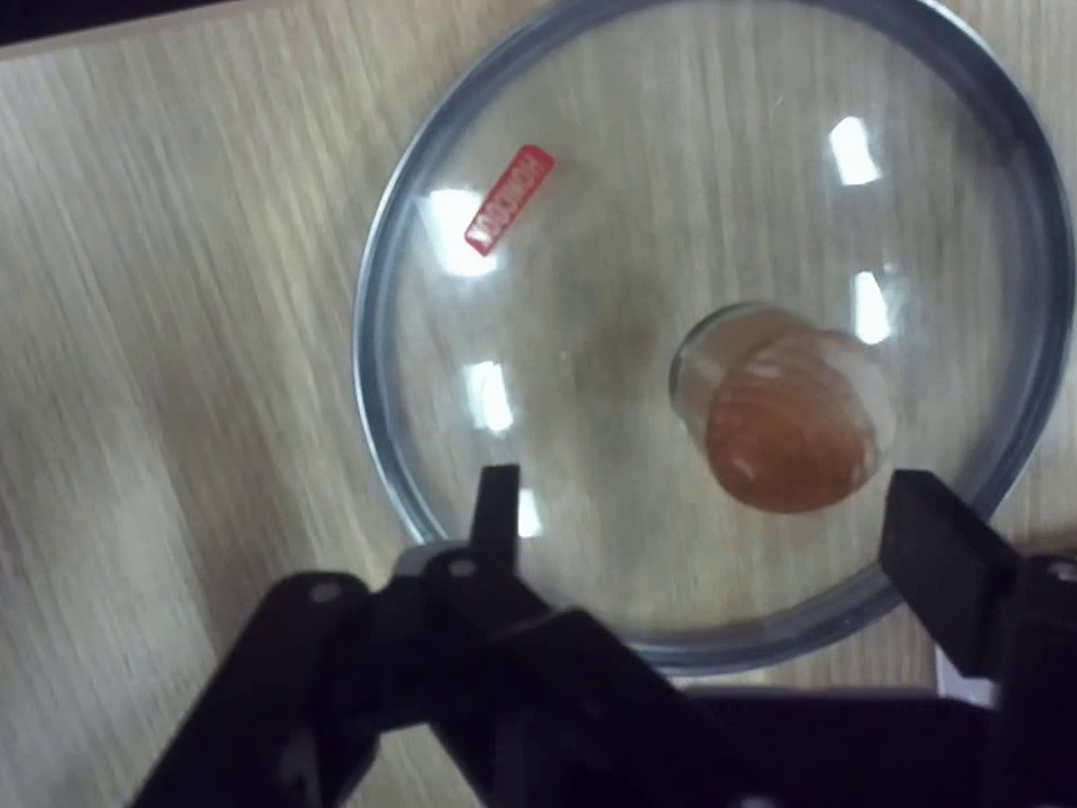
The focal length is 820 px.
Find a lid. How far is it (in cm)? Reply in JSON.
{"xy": [686, 158], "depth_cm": 19.5}
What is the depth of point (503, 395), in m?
0.208
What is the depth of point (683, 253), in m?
0.202
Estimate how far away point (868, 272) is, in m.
0.209
